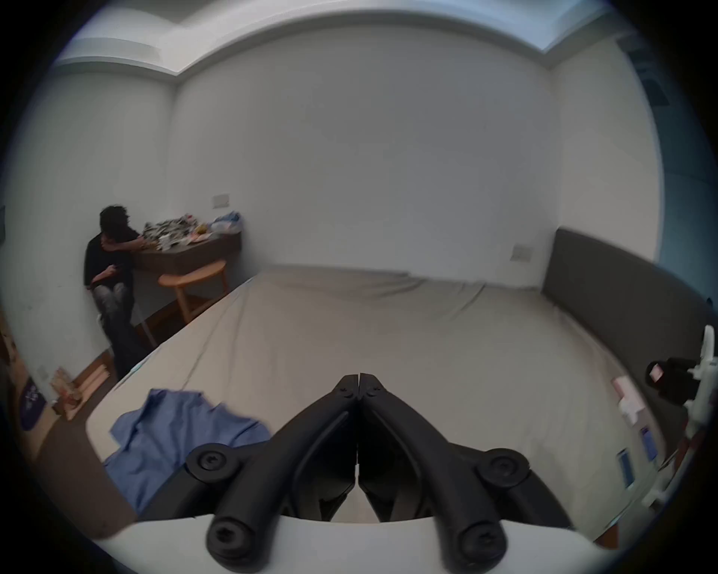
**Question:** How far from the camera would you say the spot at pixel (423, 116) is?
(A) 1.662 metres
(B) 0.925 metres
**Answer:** B

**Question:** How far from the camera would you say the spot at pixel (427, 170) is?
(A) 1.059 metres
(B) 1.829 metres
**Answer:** A

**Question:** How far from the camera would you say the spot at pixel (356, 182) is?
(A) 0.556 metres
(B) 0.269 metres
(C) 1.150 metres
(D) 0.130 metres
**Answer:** C

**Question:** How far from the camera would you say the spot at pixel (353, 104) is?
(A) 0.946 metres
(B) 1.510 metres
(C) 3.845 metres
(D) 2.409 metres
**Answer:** A

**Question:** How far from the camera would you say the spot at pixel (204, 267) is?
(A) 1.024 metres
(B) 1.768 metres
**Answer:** A

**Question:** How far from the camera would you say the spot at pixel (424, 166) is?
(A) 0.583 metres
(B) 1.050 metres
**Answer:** B

